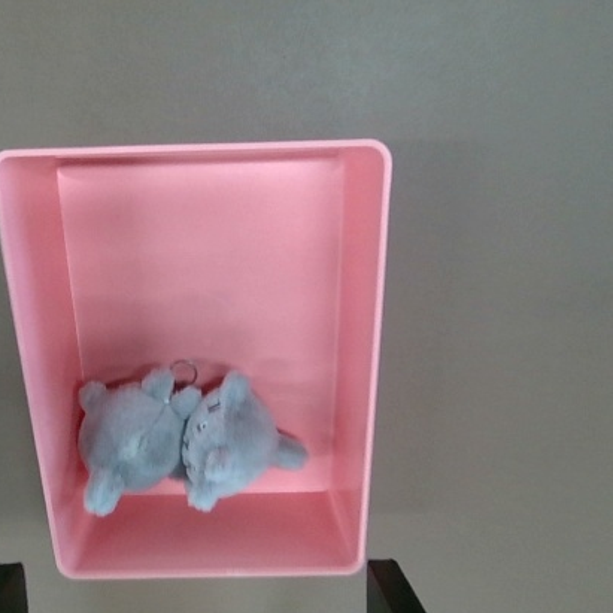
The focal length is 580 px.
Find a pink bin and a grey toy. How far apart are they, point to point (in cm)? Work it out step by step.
Pink bin: pixel (222, 257), depth ~ 45.9 cm
Grey toy: pixel (133, 424), depth ~ 44.9 cm
Gap across the image ~ 14.9 cm
Depth gap = 45.9 - 44.9 = 1.0 cm
Total distance = sqrt(gap across the image**2 + depth gap**2) = sqrt(14.9**2 + 1.0**2) = 14.9 cm
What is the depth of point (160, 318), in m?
0.48
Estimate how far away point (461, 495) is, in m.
0.54
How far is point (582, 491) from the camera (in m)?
0.54
